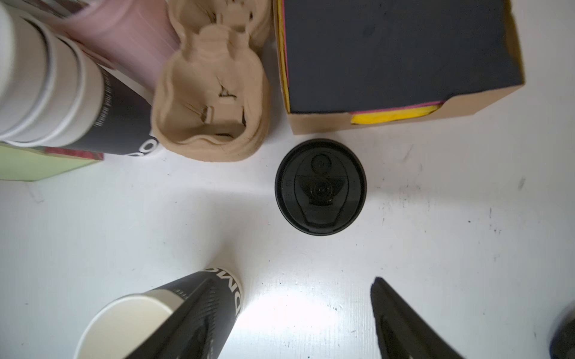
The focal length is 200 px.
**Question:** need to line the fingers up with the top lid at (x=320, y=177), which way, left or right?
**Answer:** right

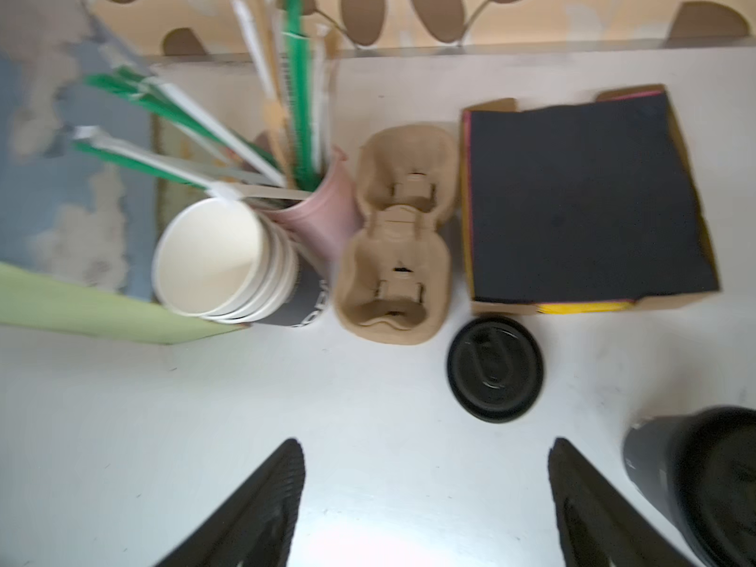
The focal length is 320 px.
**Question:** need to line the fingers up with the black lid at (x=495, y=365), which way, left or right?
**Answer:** right

